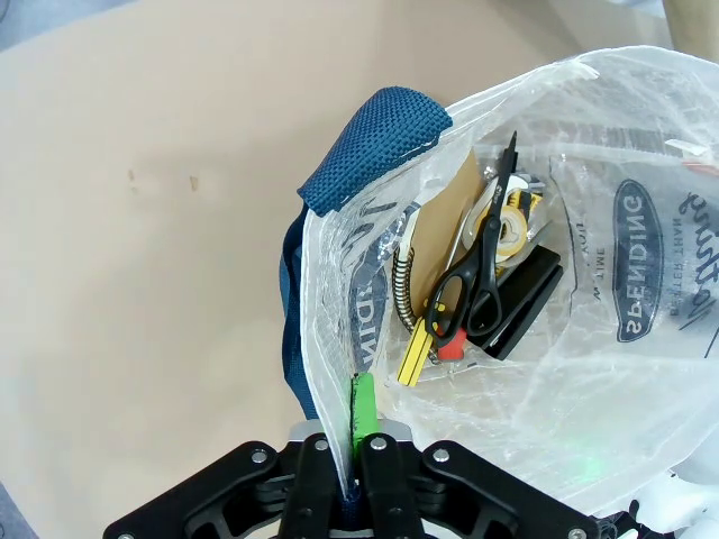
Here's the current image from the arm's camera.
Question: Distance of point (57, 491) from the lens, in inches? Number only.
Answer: 13.5

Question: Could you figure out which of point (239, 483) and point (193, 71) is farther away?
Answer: point (193, 71)

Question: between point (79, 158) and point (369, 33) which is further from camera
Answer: point (369, 33)

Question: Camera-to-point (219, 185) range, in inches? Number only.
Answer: 14.2

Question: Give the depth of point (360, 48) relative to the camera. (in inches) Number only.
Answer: 14.7

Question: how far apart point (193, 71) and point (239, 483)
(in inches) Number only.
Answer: 14.9

